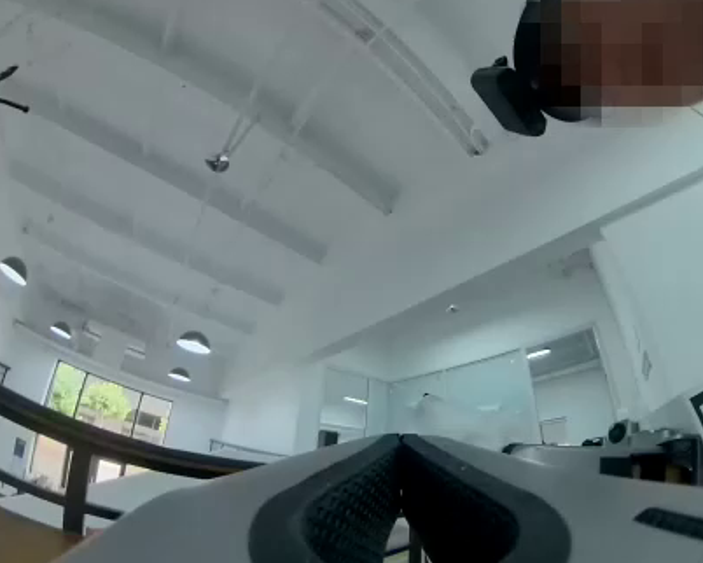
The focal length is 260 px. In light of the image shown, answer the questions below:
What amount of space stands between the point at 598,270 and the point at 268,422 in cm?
604.8

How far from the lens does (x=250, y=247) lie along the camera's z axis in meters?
4.751

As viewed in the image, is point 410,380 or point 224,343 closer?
point 410,380

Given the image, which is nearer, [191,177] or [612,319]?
[612,319]

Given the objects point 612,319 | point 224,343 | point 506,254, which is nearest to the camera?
point 506,254

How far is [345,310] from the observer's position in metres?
3.402

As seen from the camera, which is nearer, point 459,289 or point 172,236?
point 459,289

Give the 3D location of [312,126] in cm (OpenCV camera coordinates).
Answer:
(-49.5, -179.7, 292.8)

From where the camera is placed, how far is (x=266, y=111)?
278.9 cm

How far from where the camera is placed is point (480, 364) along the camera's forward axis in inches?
149.99

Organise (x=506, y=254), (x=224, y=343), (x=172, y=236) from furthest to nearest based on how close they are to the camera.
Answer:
(x=224, y=343) > (x=172, y=236) > (x=506, y=254)

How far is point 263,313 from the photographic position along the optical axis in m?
6.269

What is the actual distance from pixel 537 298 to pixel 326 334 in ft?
10.696

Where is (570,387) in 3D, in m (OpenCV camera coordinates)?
(3.450, 1.647, 3.099)

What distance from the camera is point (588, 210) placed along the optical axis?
4.365 ft

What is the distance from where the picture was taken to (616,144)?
4.193 ft

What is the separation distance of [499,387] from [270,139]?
4.682 m

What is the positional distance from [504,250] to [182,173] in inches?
171.16

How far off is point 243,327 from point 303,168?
457.5 cm

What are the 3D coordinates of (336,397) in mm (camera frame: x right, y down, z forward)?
(-331, 2207, 4779)

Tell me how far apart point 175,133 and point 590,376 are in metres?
6.929

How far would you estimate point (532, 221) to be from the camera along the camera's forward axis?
168.9 cm

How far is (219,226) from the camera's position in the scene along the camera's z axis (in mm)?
4389
